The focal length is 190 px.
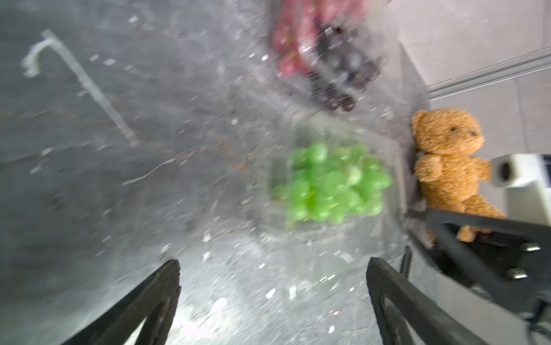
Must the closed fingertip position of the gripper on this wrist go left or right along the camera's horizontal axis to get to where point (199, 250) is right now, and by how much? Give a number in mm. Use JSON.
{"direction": "left", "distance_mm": 57}

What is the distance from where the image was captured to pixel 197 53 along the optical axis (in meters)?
0.158

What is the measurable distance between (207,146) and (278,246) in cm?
11.2

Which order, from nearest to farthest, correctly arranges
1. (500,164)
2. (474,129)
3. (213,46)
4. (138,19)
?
1. (138,19)
2. (213,46)
3. (500,164)
4. (474,129)

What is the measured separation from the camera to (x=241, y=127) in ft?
0.583

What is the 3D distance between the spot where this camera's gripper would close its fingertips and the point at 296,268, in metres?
0.122

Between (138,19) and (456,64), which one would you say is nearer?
(138,19)

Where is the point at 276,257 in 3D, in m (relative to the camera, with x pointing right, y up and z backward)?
(0.002, -0.085, -0.189)

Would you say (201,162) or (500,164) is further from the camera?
(500,164)

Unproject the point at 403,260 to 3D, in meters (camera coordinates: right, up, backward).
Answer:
(0.251, -0.174, -0.374)

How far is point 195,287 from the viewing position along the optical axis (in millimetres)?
141

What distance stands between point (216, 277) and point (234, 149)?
0.319 feet

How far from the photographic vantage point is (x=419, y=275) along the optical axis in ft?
1.370

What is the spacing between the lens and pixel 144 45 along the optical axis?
5.32 inches

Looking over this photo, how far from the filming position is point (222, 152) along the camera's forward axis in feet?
0.537

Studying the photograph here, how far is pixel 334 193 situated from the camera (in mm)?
167

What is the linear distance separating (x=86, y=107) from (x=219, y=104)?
0.276 feet

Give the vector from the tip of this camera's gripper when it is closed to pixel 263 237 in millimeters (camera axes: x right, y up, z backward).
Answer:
(-10, -14, -87)

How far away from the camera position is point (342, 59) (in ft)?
0.657

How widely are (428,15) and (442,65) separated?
189mm

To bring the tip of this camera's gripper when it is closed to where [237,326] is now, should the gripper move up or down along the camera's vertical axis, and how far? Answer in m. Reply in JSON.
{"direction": "down", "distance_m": 0.074}

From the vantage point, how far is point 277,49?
210 mm

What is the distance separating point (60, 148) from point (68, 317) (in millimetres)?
85

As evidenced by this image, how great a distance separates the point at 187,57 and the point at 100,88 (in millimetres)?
62

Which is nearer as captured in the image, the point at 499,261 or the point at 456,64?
the point at 499,261

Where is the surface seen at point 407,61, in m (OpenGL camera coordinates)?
(0.347, 0.252, -0.501)

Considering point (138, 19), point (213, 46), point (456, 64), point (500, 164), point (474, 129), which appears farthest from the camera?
point (456, 64)
